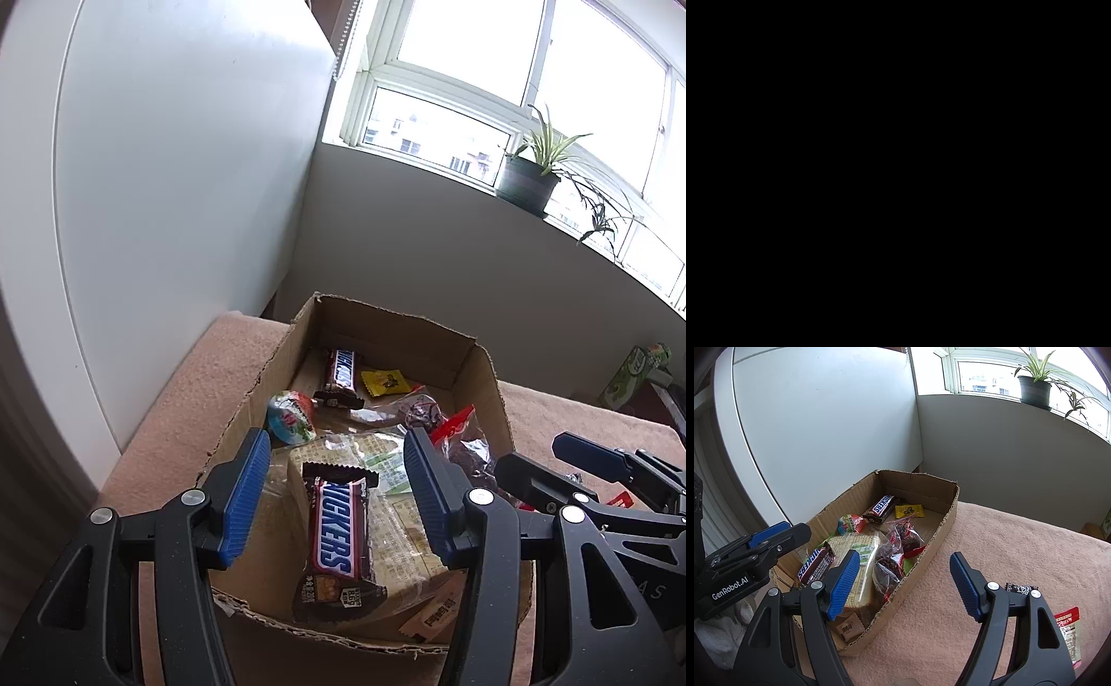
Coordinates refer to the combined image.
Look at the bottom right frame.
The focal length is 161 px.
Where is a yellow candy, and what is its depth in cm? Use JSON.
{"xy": [909, 511], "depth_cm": 26.2}
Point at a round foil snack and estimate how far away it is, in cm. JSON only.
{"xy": [850, 524], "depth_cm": 25.0}
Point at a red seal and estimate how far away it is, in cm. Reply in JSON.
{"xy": [889, 563], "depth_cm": 14.5}
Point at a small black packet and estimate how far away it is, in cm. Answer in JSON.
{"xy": [1021, 588], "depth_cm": 13.8}
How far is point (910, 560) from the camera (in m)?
0.18
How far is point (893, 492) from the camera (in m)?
0.30
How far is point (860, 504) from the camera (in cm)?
28.3
